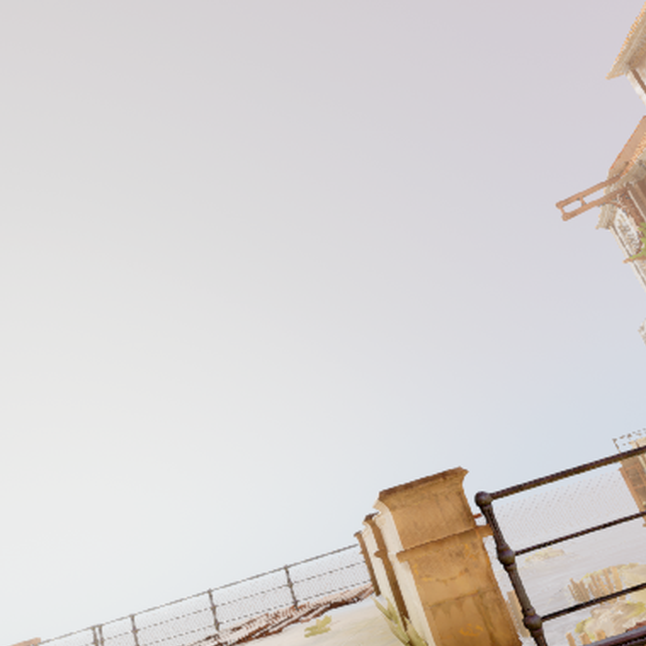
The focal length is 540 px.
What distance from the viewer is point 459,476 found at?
3.19 meters

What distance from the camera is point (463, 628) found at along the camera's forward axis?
2.90 meters

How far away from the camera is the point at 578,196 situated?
1144 inches

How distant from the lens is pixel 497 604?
2.95 metres

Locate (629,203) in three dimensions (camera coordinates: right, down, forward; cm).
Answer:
(1493, -559, 2833)

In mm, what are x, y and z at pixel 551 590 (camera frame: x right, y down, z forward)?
(20825, 24851, 48611)

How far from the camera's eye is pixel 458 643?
2870 millimetres

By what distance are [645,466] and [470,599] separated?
88.5 feet

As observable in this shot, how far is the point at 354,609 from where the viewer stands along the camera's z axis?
8.70 m

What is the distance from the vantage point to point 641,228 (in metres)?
27.4

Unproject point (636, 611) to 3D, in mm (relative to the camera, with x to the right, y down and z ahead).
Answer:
(14297, 13358, 24395)

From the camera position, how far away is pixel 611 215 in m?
32.4

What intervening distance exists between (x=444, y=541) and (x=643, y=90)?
2873 cm

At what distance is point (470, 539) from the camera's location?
3030 millimetres

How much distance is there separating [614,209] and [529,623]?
108 feet

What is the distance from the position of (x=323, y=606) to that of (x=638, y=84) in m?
26.5

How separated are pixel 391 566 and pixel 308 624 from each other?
4.30 meters

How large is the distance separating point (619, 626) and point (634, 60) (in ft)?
82.0
